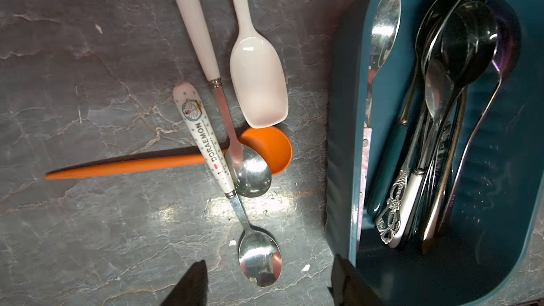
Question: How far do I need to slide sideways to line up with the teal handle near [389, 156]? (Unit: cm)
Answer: 10.7 right

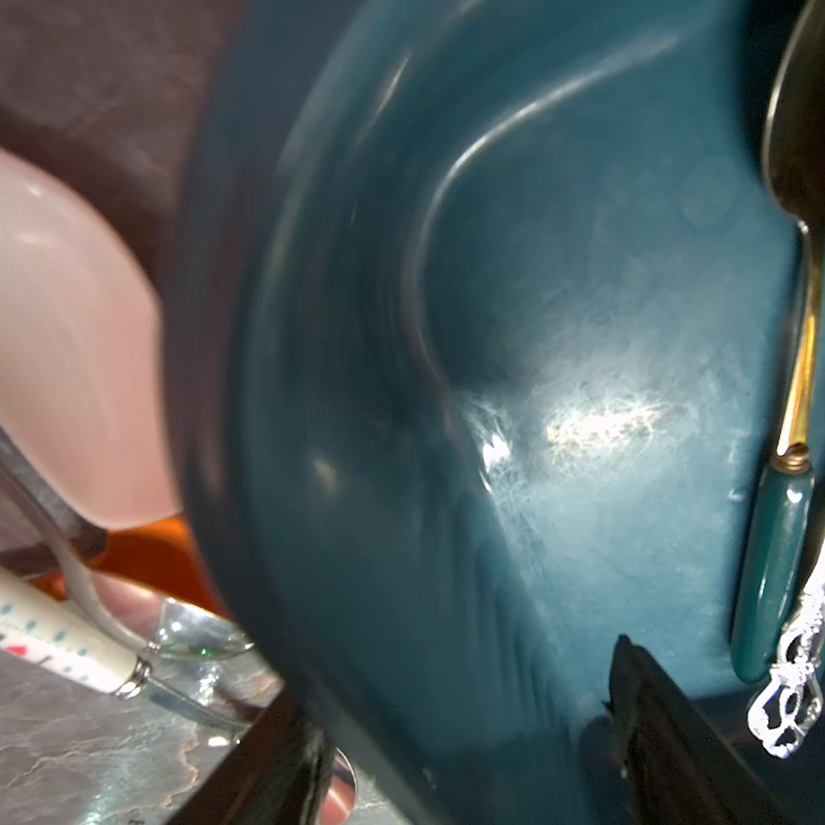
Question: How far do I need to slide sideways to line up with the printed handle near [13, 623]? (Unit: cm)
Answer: 9.8 left

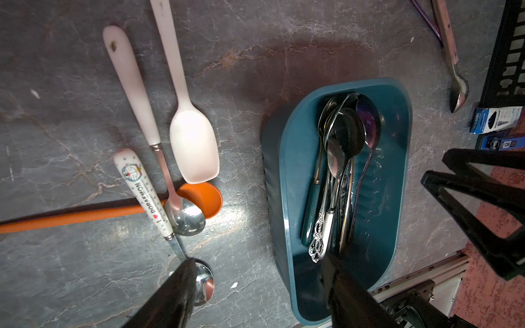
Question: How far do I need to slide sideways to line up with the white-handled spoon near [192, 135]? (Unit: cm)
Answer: 6.1 left

